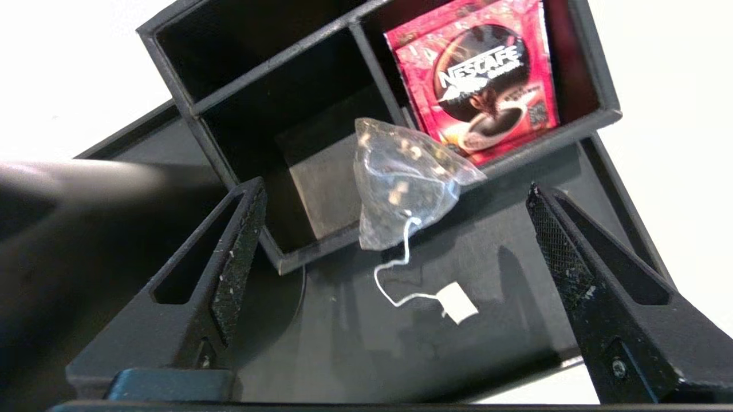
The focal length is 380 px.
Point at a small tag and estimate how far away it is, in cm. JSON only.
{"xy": [456, 304], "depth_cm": 22.6}
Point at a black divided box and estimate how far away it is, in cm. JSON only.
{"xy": [278, 69], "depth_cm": 15.8}
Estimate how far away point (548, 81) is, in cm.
17.6
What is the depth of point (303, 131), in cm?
22.8
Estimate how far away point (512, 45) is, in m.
0.167
